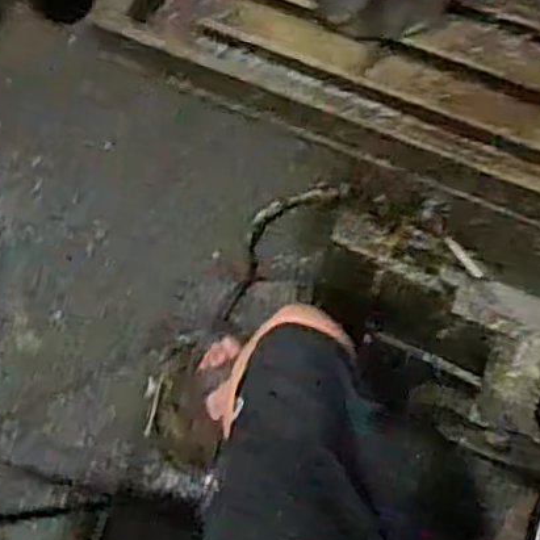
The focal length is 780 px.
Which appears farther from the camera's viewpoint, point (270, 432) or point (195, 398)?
point (195, 398)

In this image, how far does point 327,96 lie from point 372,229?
241mm

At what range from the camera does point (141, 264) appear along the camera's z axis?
1.48m

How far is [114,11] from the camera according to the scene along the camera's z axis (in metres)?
0.59

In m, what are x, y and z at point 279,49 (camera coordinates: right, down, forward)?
(0.007, -0.163, 0.573)

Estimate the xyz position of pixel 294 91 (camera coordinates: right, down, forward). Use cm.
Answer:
(1.8, -12.8, 55.8)

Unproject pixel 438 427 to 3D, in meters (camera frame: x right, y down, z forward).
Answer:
(0.147, 0.137, 0.681)

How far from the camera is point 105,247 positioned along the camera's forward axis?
1447 millimetres

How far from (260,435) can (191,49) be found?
1.061 feet

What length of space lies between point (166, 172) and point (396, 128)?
3.186ft

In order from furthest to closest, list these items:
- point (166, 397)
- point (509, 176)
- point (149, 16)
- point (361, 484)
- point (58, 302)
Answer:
point (58, 302) > point (166, 397) > point (361, 484) > point (149, 16) > point (509, 176)

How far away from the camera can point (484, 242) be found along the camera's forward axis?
64.8 centimetres

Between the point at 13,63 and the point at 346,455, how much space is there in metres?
1.18

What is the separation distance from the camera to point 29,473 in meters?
1.32

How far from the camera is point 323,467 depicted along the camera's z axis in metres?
0.65

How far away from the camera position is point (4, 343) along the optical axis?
1.41 metres

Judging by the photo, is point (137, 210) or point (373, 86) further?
point (137, 210)

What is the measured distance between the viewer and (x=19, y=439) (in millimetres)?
1340

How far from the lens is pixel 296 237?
1.45 metres

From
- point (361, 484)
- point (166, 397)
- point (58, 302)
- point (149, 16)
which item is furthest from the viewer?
point (58, 302)

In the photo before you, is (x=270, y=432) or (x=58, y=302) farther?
(x=58, y=302)

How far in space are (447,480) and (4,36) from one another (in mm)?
1259

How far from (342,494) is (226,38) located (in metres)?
0.37
